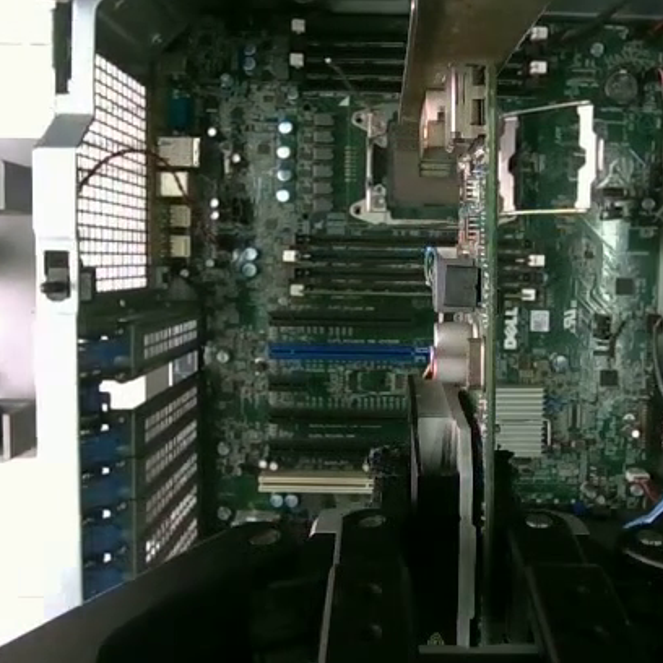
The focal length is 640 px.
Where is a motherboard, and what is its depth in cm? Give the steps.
Pixel: (301, 231)
Opposite edges: (183, 274), (656, 261)
Size in pixels = √((656 - 183)² + (274 - 261)²) = 473 px
Real size ≈ 29.5 cm
Distance = focal length × real size / size in pixels = 640 × 29.5 / 473 = 39.9 cm
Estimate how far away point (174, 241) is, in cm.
37.9
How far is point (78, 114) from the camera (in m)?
0.259
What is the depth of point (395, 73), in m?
0.391
